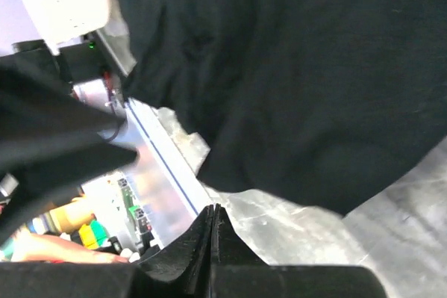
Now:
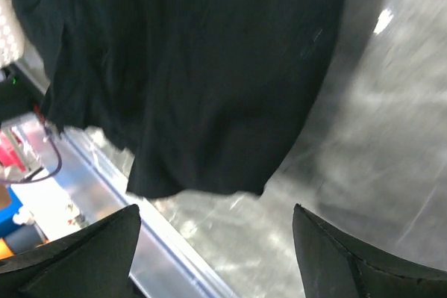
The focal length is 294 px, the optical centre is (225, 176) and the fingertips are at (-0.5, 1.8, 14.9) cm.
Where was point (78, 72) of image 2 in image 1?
[167, 54]
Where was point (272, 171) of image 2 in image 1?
[366, 198]
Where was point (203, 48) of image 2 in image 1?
[322, 63]
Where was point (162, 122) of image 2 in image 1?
[255, 124]
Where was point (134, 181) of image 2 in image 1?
[206, 171]
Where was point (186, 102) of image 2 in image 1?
[289, 111]
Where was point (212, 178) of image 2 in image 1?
[294, 188]
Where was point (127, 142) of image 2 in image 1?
[204, 131]
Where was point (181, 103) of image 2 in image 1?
[282, 110]
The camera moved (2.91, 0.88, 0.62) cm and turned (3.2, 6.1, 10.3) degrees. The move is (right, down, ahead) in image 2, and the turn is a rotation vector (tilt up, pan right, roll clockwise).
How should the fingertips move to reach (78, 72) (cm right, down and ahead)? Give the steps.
Same point in image 1: (167, 54)
Lens distortion: small
With the camera's turn undone = (167, 54) rotated by (-3.2, -6.1, -10.3) degrees = (115, 85)
Parallax in x = 115 - 78 = 37 px
Pixels from centre = 115 - 225 = -110 px
Depth = (focal length * move right - pixels from centre * move ahead) / parallax = (294 * 2.91 - (-110) * 0.62) / 37 = (855.54 - (-68.2)) / 37 = 923.74 / 37 = 25.0 cm
Right of the camera = (x - centre x) * depth / focal length = (78 - 225) * 25.0 / 294 = -12.5 cm
Down from the camera = (y - centre y) * depth / focal length = (72 - 176) * 25.0 / 294 = -8.8 cm
Offset = (right, down, depth) - fingertips = (-12.5, -8.8, 25.0) - (-0.5, 1.8, 14.9) = (-12.0, -10.6, 10.1) cm
Between the fingers? no
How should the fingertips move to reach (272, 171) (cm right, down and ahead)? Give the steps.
Same point in image 1: (366, 198)
Lens distortion: small
With the camera's turn undone = (366, 198) rotated by (-3.2, -6.1, -10.3) degrees = (333, 191)
Parallax in x = 333 - 272 = 61 px
Pixels from centre = 333 - 225 = 108 px
Depth = (focal length * move right - pixels from centre * move ahead) / parallax = (294 * 2.91 - 108 * 0.62) / 61 = (855.54 - 66.96) / 61 = 788.58 / 61 = 12.9 cm
Right of the camera = (x - centre x) * depth / focal length = (272 - 225) * 12.9 / 294 = 2.1 cm
Down from the camera = (y - centre y) * depth / focal length = (171 - 176) * 12.9 / 294 = -0.2 cm
Offset = (right, down, depth) - fingertips = (2.1, -0.2, 12.9) - (-0.5, 1.8, 14.9) = (2.6, -2.0, -2.0) cm
Between the fingers? no
